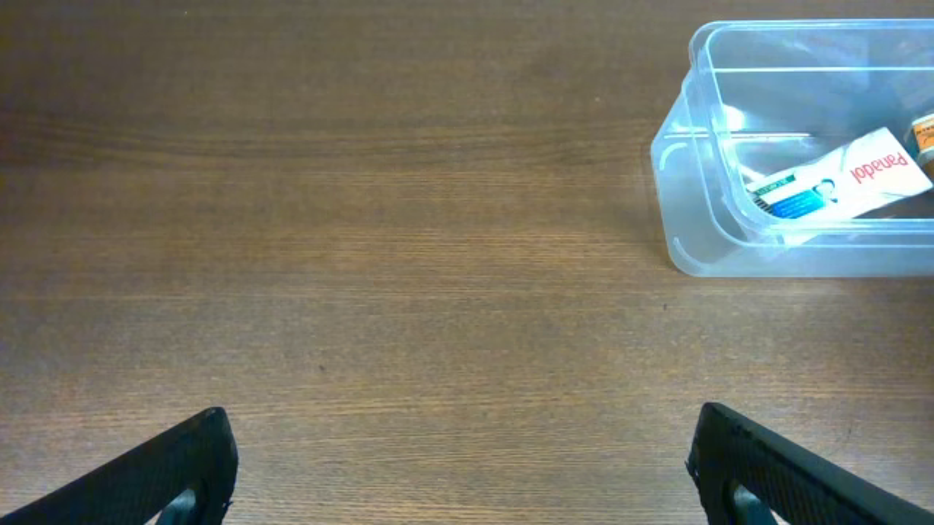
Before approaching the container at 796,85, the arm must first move 218 mm right and 42 mm up.
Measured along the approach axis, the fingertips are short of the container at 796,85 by 262 mm.
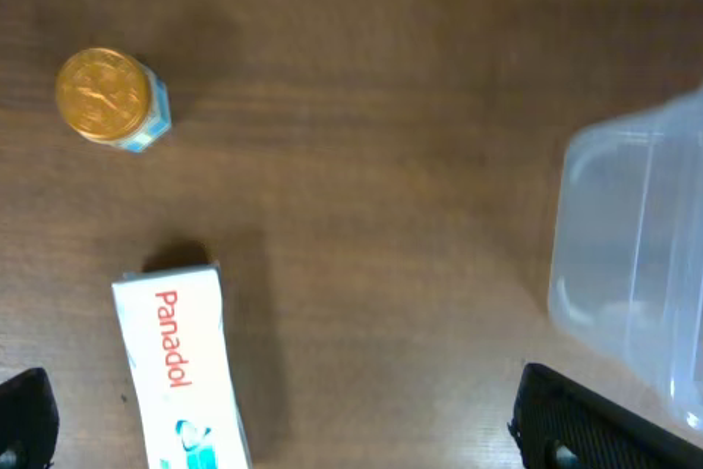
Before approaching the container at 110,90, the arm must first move 75 mm left and 35 mm up.
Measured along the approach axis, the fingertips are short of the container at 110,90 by 133 mm.
